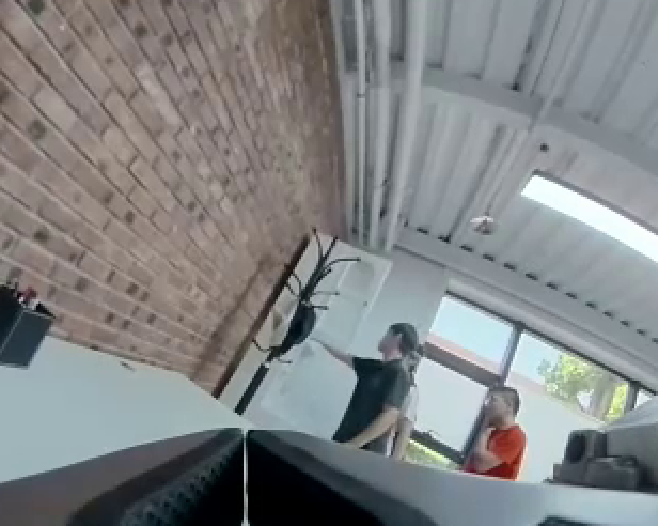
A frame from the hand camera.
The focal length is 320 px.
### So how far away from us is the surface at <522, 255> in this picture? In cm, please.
337 cm

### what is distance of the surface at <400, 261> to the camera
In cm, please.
374 cm

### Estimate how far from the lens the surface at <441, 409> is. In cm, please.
346 cm

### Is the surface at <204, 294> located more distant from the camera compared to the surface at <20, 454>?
yes

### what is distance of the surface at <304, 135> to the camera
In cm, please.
170 cm

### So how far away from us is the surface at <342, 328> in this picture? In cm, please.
205 cm

